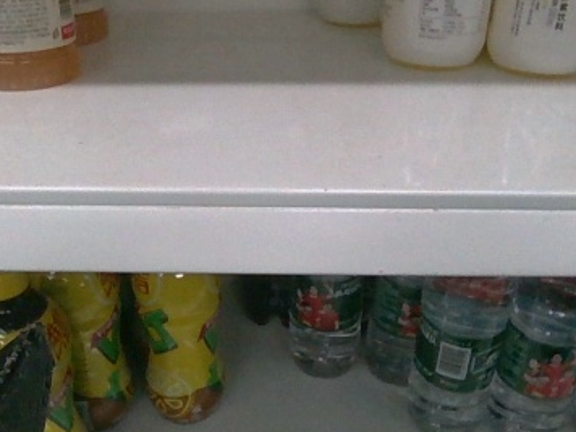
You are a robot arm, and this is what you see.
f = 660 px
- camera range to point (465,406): 20.5 in
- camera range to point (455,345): 19.2 in
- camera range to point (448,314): 18.9 in
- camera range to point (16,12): 13.8 in
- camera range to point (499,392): 20.7 in
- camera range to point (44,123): 13.0 in
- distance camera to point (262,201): 10.6 in
